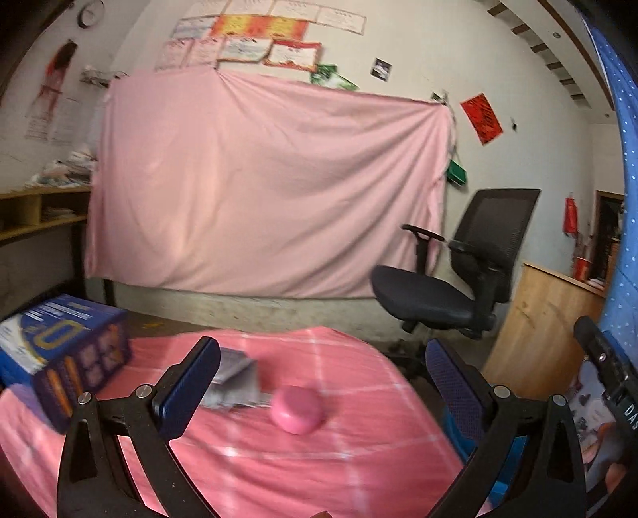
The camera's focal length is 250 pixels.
### Distance from the pink checked counter seen at (359, 450) to the spot at pixel (213, 360), in mm? Just the number.
181

### Quick one: depth of the pink checked counter seen at (359, 450), in mm? Just the number.
184

### How far does the spot at pixel (389, 449) lie from the point of view of this shot, in mm? Just the number.
186

